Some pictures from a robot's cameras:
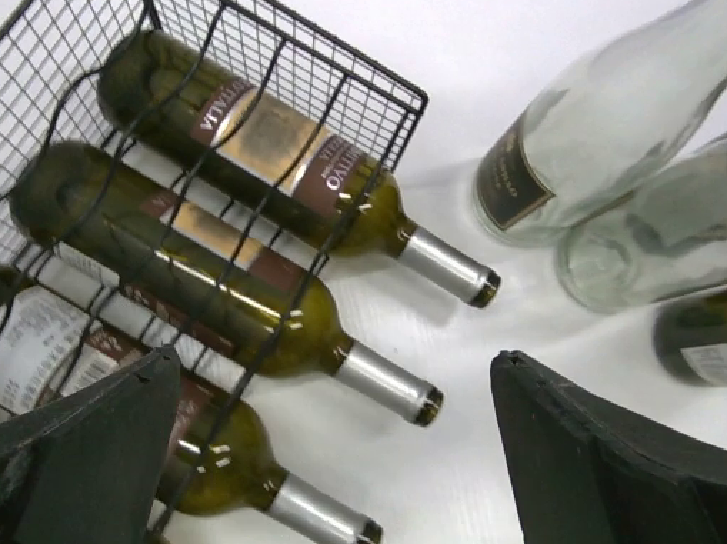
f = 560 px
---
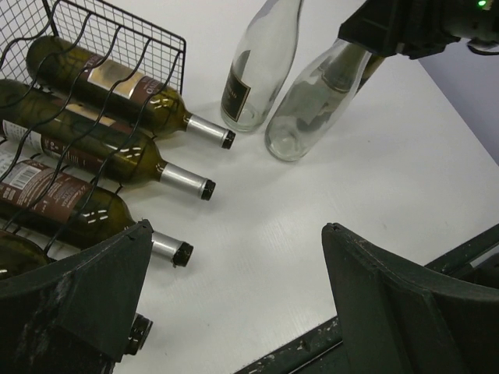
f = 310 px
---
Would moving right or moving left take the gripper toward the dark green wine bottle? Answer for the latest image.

left

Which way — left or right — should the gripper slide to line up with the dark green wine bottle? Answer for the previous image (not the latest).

left

